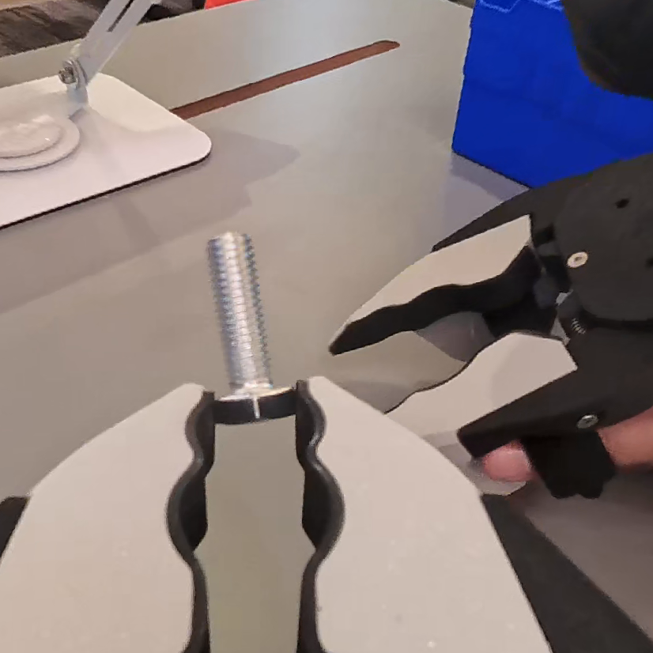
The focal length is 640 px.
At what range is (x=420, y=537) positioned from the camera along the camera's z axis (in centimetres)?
8.5

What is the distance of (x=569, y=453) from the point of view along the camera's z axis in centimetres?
22.8

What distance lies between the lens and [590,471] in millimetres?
229

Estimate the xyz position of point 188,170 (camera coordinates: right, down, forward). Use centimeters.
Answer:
(-9.3, -9.7, 43.4)

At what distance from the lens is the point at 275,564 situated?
218mm

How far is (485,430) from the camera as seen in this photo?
201 millimetres

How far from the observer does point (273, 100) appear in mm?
534

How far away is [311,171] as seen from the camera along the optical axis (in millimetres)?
450

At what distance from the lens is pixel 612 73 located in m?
0.160

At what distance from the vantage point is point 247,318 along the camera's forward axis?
128 mm
